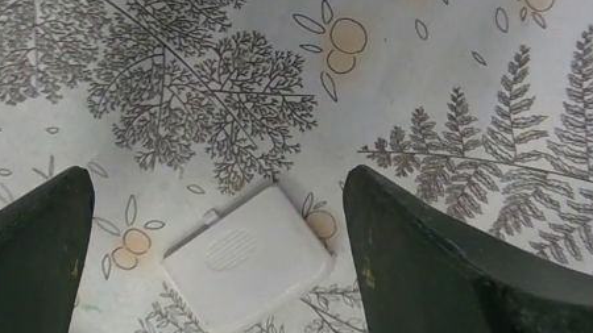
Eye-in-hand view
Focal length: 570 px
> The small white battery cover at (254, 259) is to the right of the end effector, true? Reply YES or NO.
YES
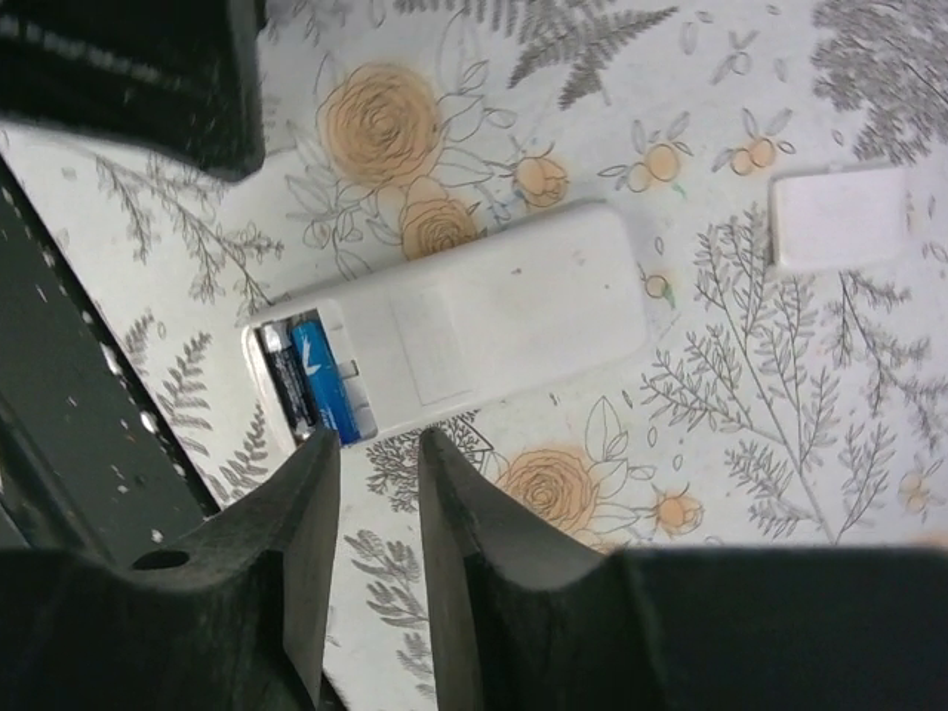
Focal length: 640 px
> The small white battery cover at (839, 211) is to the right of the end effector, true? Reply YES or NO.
YES
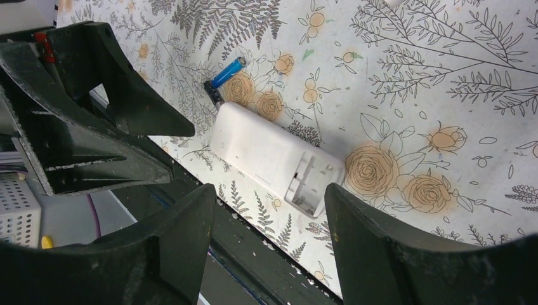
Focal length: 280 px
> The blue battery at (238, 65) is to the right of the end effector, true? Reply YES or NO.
NO
